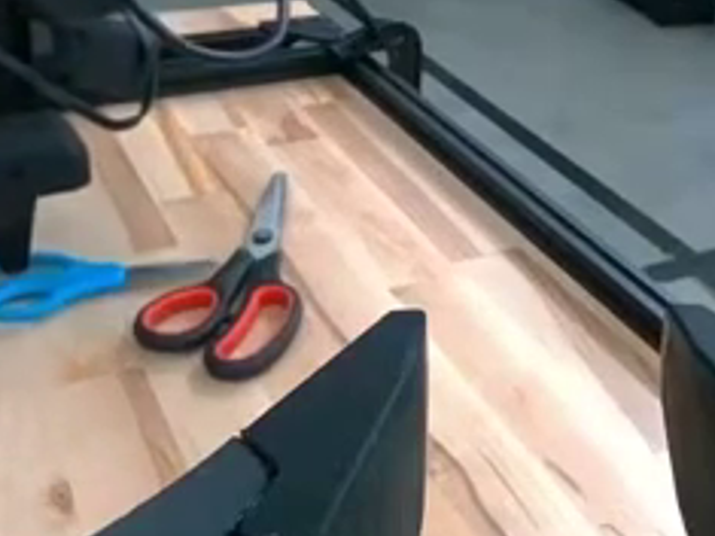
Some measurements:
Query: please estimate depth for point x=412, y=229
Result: 584 mm
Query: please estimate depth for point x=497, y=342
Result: 492 mm
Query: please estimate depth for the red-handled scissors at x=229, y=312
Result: 495 mm
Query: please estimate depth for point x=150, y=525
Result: 66 mm
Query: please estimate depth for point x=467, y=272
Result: 546 mm
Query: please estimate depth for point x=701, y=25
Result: 3496 mm
